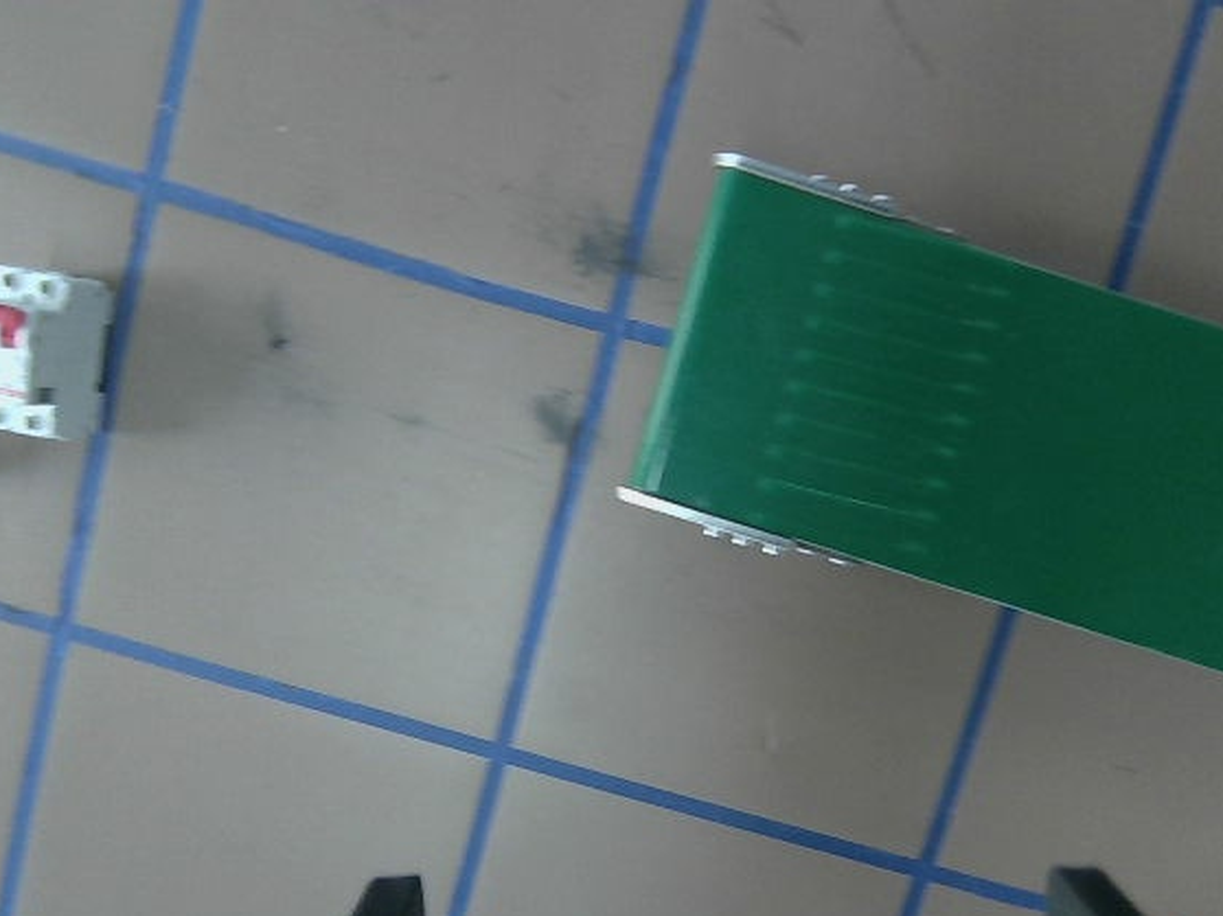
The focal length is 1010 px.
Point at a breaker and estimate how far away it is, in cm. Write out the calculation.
Position in the image: (29, 353)
Opposite edges: (14, 433), (34, 269)
Span in the image = √((34 - 14)² + (433 - 269)²) = 165 px
True span ≈ 7.8 cm
Depth = focal length × true span / span in the image = 1010 × 7.8 / 165 = 47.7 cm
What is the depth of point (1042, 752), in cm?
54.9
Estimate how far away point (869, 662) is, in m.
0.543
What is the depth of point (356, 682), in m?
0.546
